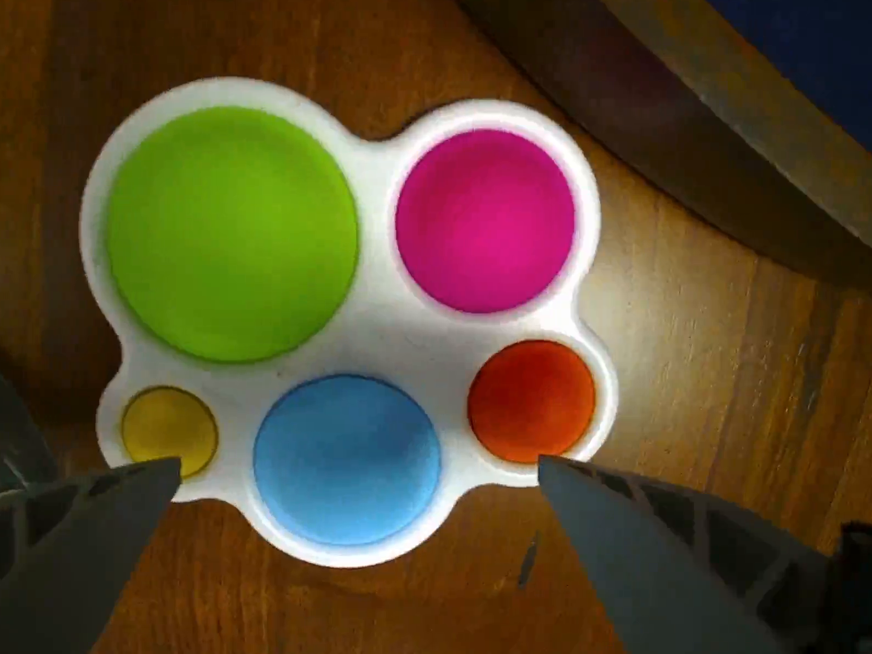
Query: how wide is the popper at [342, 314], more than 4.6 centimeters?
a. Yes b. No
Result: a. Yes
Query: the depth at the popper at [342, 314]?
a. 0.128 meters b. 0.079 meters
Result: a. 0.128 meters
